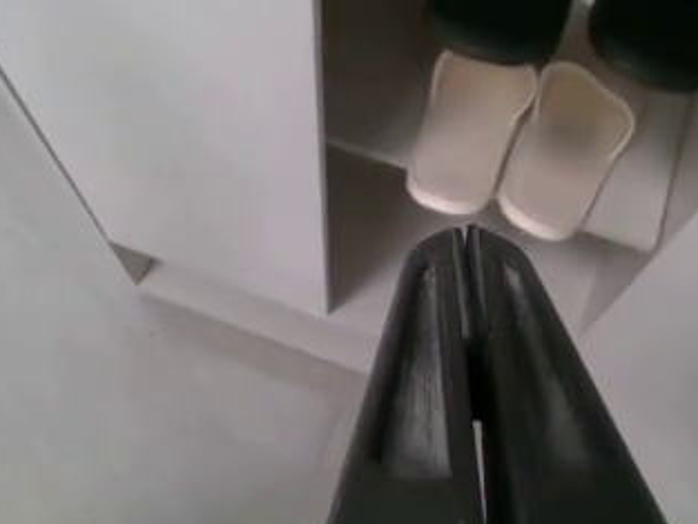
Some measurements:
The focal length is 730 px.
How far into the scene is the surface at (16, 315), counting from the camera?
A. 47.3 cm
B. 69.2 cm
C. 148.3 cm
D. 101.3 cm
D
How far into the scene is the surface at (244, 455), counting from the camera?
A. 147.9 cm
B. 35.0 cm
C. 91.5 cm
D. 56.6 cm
C
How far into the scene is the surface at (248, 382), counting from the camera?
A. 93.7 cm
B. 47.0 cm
A
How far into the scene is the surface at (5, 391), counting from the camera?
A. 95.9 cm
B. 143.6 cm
A
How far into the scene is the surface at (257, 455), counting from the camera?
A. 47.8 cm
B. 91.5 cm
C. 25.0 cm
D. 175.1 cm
B
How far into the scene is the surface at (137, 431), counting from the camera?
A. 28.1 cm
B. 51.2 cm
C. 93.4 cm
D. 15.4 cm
C
